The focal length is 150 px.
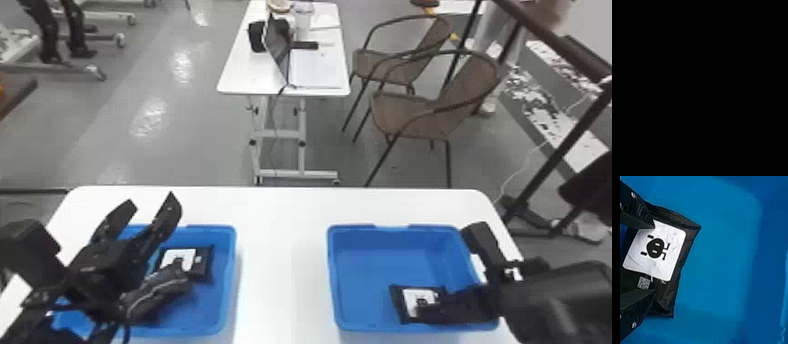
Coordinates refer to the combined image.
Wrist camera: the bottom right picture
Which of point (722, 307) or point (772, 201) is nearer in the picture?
point (722, 307)

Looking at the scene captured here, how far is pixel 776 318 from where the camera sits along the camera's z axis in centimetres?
17.3

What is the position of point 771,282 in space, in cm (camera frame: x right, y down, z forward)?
(8.9, 3.0, 19.9)

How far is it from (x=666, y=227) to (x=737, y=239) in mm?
121

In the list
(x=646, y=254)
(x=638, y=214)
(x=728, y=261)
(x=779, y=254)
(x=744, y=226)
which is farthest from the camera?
(x=744, y=226)

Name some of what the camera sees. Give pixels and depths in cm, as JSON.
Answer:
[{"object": "black package", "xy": [669, 296], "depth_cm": 17.8}]

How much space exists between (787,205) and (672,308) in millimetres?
220

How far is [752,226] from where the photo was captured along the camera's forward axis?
265mm

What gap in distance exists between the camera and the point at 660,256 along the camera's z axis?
6.90 inches

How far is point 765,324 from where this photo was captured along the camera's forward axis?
0.184 meters

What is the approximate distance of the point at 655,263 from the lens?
0.568 feet

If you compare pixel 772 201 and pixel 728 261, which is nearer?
pixel 728 261

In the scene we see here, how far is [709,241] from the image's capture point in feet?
0.776

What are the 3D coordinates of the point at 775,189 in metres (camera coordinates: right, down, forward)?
(0.124, -0.122, 0.259)

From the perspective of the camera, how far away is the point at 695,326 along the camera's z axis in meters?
0.202

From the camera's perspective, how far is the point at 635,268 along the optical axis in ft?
0.552

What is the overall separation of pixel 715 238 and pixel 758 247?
74 millimetres
